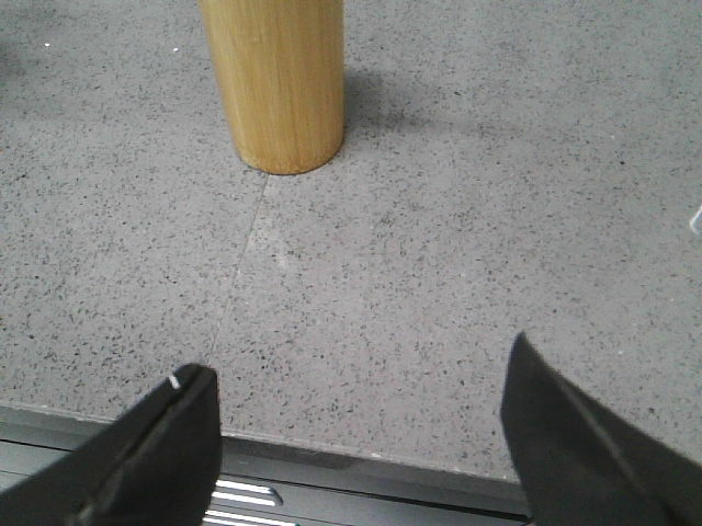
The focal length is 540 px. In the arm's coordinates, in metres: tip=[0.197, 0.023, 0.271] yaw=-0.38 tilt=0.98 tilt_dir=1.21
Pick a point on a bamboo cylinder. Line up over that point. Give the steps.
Bamboo cylinder: pixel (282, 82)
Where the gripper would land: below the picture
Error right in the picture ≈ -0.043 m
Error up in the picture ≈ 0.213 m
Picture right, in the arm's axes = (cos(yaw), sin(yaw)) = (cos(-0.38), sin(-0.38)) = (0.929, -0.371)
Picture up, in the arm's axes = (-sin(yaw), cos(yaw)) = (0.371, 0.929)
Move = error right × picture right + error up × picture up = -0.043 × (0.929, -0.371) + 0.213 × (0.371, 0.929) = (0.039, 0.214) m
Goal = tip + move = (0.197, 0.023) + (0.039, 0.214) = (0.236, 0.237) m
Length of the move = √(0.039² + 0.214²) = 0.218 m
Lined up before the move (within 0.02 m)? 0.218 ≥ 0.02, so no
